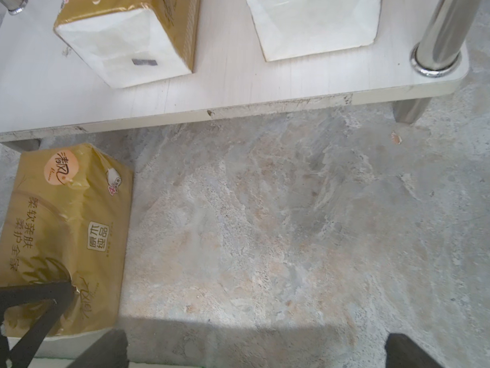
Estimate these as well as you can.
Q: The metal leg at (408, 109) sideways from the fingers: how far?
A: 132 mm right
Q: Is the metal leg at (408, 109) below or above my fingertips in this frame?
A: above
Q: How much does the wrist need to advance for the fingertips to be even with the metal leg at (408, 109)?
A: about 175 mm
